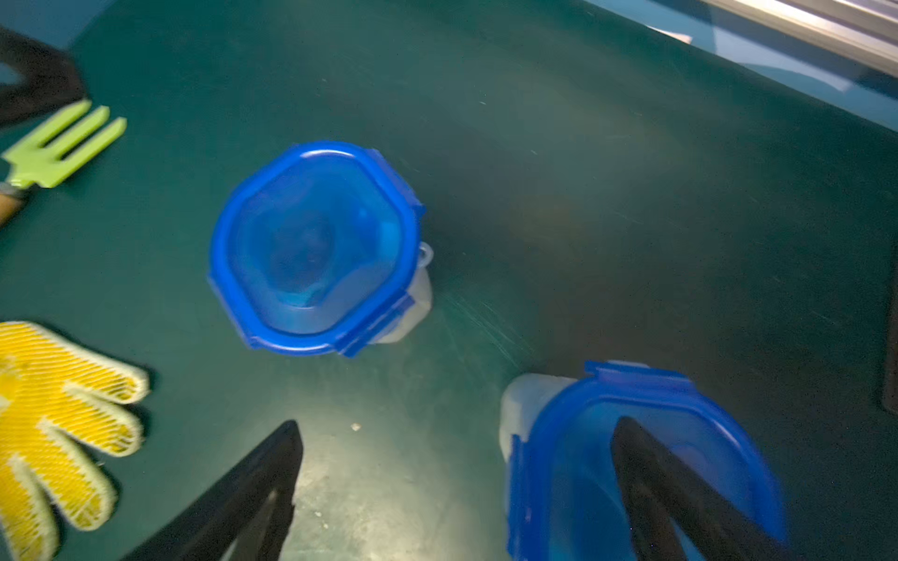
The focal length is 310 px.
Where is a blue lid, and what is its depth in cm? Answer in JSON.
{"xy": [316, 234], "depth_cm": 13.9}
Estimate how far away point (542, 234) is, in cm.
28.1
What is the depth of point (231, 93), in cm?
33.4
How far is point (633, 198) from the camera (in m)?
0.287
